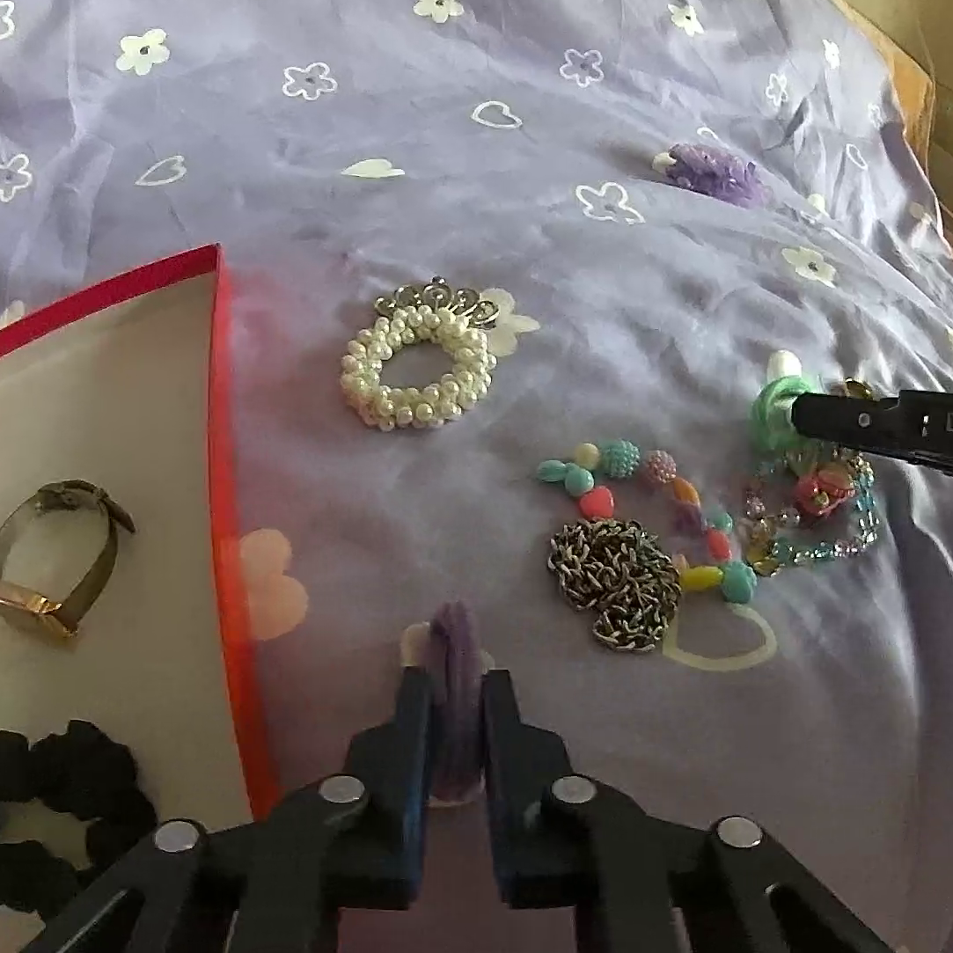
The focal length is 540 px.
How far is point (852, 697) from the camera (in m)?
0.132
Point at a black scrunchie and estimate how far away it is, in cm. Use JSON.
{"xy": [80, 773], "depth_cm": 11.3}
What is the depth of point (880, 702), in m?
0.129
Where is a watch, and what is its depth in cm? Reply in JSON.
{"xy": [21, 606], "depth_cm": 12.5}
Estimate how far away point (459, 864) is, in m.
0.116
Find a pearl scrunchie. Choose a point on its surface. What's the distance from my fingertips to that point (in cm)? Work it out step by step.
Where the fingertips would meet: pixel (452, 690), depth ≈ 13.1 cm
Pearl scrunchie: pixel (422, 312), depth ≈ 20.6 cm
Forward = object depth − fingertip depth = 20.6 − 13.1 = 7.5 cm
Right of the fingertips ≈ -1.2 cm
Down from the fingertips ≈ -13.0 cm
Total distance = √(forward² + right² + down²) = √(7.5² + (-1.2)² + (-13.0)²) = 15.1 cm
